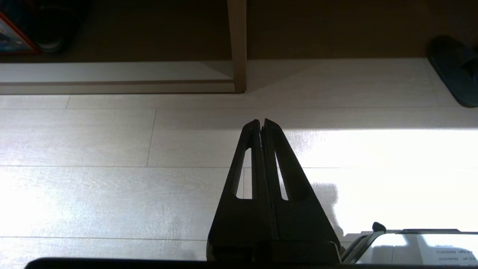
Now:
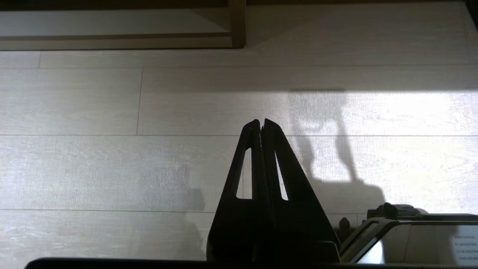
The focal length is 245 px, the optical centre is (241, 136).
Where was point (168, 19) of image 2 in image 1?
[181, 69]
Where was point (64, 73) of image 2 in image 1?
[87, 113]
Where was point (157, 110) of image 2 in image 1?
[166, 145]
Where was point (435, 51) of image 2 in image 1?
[408, 96]
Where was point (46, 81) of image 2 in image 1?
[70, 119]
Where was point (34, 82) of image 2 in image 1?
[60, 120]
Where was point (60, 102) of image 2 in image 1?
[80, 137]
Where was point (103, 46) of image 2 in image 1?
[124, 90]
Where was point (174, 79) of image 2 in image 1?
[183, 118]
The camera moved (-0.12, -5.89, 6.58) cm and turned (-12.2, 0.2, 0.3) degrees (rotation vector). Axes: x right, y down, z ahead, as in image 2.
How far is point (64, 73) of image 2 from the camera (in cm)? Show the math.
In image 1: (87, 113)
Lens distortion: small
Corrected for the turn = (87, 113) rotated by (12.2, -0.2, -0.3) degrees = (79, 59)
Parallax in x = 79 - 64 = 15 px
Pixels from centre = 79 - 241 = -162 px
Depth = (focal length * move right - pixels from centre * move ahead) / parallax = (245 * (-0.12) - (-162) * 6.58) / 15 = (-29.4 - (-1065.96)) / 15 = 1036.56 / 15 = 69.1 cm
